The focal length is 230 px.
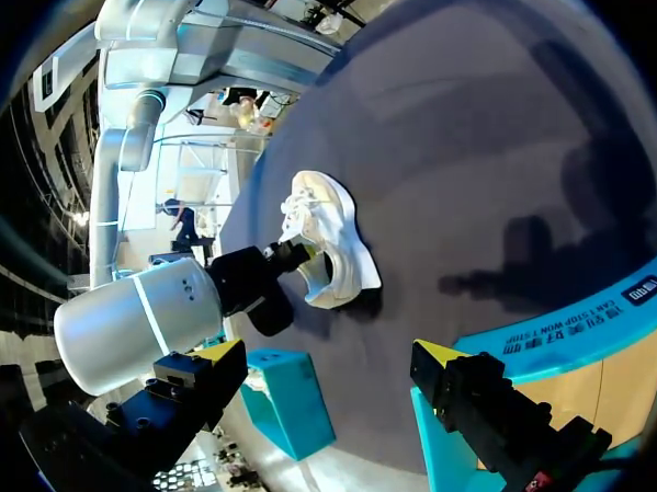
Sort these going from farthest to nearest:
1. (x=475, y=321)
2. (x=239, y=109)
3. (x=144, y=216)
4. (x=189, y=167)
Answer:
(x=189, y=167) > (x=239, y=109) > (x=144, y=216) > (x=475, y=321)

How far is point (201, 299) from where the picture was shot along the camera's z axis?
0.647 ft

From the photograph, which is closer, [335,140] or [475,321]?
[475,321]

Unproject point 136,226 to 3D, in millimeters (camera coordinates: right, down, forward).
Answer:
(-1745, -204, 1572)

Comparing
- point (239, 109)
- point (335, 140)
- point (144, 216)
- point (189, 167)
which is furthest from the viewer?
point (189, 167)

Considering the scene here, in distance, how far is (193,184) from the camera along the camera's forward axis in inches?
148.48

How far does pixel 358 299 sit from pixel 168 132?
3726mm

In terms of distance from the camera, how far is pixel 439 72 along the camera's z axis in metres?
0.261

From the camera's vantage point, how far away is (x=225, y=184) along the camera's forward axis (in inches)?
125.80

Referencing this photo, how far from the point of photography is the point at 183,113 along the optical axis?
7.698 ft

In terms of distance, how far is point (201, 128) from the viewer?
2760mm

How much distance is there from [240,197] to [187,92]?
496mm

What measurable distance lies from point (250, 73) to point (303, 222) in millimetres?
749

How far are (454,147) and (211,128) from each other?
3.601 metres

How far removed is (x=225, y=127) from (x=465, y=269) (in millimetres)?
3631

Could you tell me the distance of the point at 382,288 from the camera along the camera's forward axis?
380mm

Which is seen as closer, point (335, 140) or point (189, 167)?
point (335, 140)

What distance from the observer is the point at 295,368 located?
526 mm

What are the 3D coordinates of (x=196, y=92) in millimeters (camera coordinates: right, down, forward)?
(-460, -547, 584)

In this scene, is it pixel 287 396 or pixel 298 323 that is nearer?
pixel 287 396

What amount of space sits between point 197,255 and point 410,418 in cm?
419.6

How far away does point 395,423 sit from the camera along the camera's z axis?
34.8 centimetres

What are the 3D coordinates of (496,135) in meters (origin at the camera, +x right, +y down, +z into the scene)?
(0.218, -0.148, 0.218)
